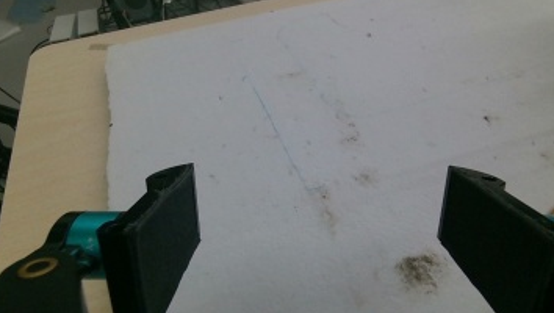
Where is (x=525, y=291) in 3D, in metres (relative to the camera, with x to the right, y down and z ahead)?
(0.052, 0.028, 0.068)

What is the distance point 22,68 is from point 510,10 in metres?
1.783

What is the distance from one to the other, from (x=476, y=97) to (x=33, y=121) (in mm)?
420

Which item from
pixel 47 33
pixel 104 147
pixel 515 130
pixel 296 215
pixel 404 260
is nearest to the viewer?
pixel 404 260

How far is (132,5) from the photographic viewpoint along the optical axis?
4.292ft

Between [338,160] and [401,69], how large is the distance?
138 millimetres

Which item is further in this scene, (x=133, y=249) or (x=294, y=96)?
(x=294, y=96)

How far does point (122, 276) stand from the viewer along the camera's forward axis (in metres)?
0.067

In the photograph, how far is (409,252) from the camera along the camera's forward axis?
21.0cm

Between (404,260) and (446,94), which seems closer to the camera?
(404,260)

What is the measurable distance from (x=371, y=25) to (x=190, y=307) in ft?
1.158

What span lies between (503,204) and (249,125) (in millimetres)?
235

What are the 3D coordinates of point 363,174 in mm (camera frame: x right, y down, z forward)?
(65, 14, 253)

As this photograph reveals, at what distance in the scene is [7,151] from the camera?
1.092 m

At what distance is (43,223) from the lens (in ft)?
0.839

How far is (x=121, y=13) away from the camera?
51.79 inches

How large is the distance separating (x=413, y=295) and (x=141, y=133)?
243mm

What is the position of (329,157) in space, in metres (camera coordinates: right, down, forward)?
(0.041, 0.001, 0.267)

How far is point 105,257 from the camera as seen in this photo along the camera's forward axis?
0.067 metres

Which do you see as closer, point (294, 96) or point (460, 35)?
point (294, 96)

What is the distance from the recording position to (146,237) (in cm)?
7.0

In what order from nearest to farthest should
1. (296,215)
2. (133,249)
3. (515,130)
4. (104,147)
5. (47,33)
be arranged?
(133,249)
(296,215)
(515,130)
(104,147)
(47,33)

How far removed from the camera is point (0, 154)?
3.475 feet
